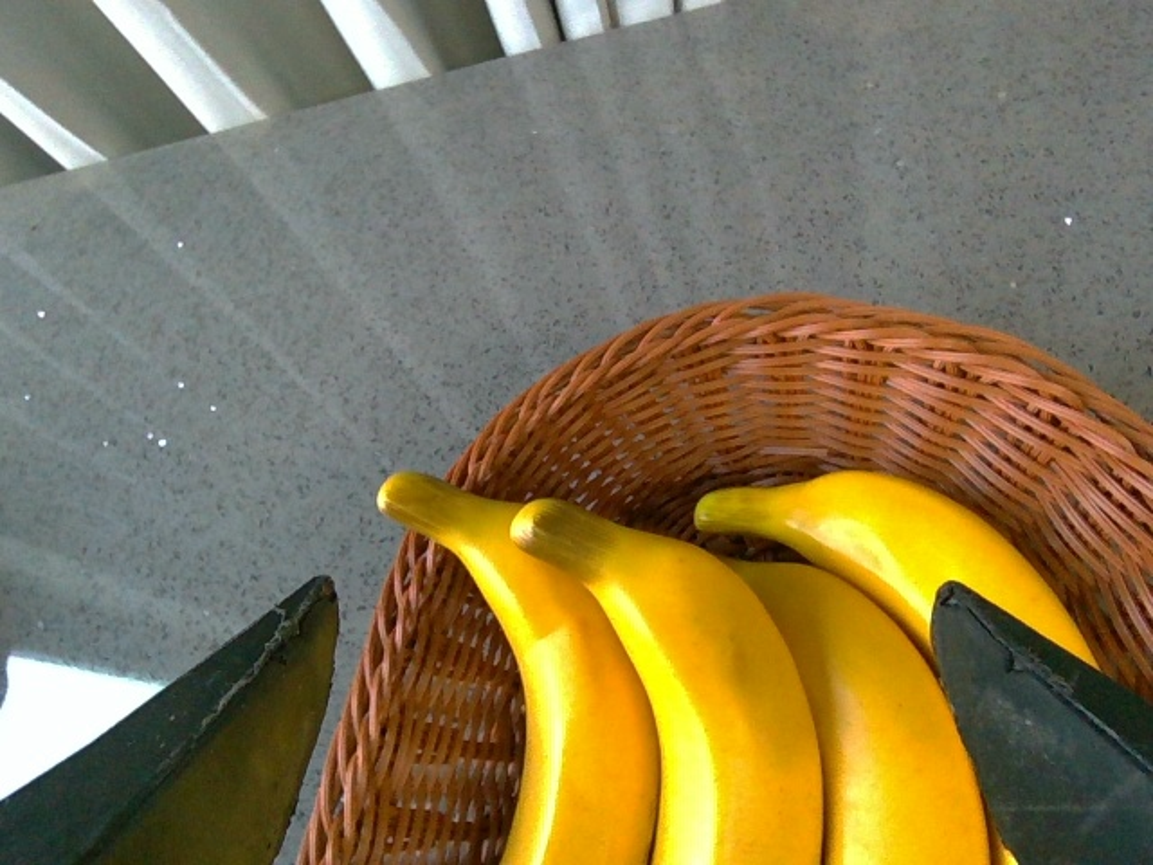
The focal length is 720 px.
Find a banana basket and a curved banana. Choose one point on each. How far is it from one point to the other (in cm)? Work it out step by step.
Banana basket: at (775, 388), depth ≈ 23.9 cm
Curved banana: at (887, 532), depth ≈ 20.3 cm
Offset across the image ≈ 4.9 cm
Depth offset = 23.9 − 20.3 = 3.6 cm
Straight-line distance = √(offset across the image² + depth offset²) = √(4.9² + 3.6²) = 6.1 cm
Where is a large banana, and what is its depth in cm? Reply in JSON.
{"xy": [586, 806], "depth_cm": 18.9}
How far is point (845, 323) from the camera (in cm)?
21.8
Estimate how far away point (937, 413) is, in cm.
21.7
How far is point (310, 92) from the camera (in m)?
0.52
